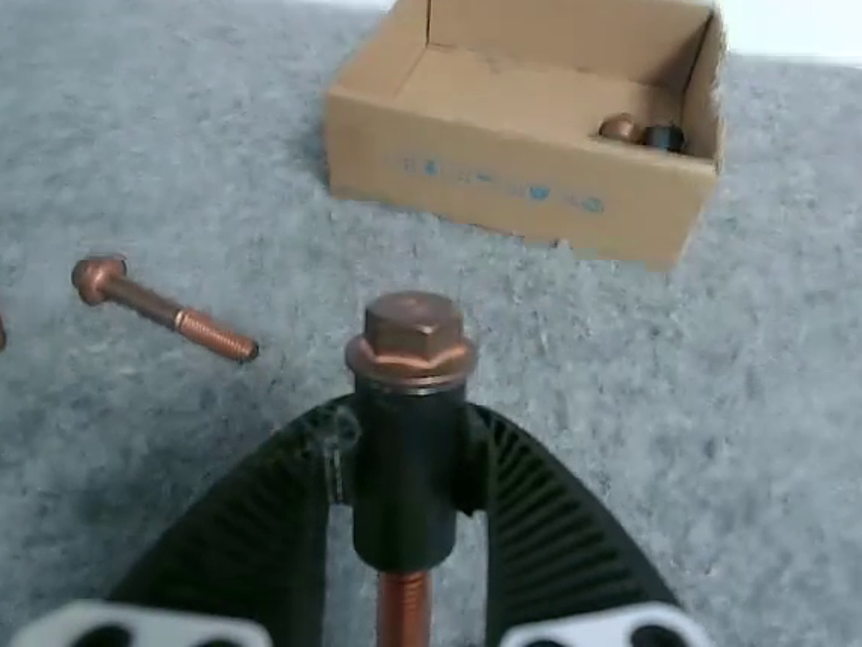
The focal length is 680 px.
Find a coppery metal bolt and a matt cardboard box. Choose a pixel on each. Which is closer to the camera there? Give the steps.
Coppery metal bolt: pixel (410, 337), depth: about 10.8 cm
Matt cardboard box: pixel (519, 186), depth: about 27.2 cm
Depths: 10.8 < 27.2
Closer to the camera: coppery metal bolt
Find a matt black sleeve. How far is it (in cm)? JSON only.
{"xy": [406, 489], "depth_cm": 11.2}
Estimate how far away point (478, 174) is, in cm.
27.4
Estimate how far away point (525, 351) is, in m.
0.248
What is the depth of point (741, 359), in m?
0.249
